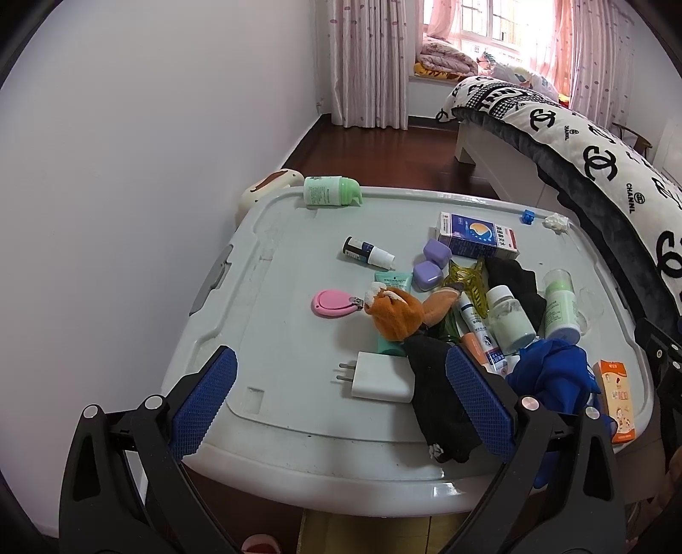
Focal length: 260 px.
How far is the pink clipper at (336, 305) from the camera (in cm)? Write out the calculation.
Real span ≈ 3.3 cm
Edges: (336, 289), (336, 318)
Apparent span = 318 − 289 = 29 px
Distance = focal length × real span / apparent span = 260 × 3.3 / 29 = 29.6 cm
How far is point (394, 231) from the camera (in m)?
0.37
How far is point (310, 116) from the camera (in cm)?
152.0
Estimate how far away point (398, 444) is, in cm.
18.5
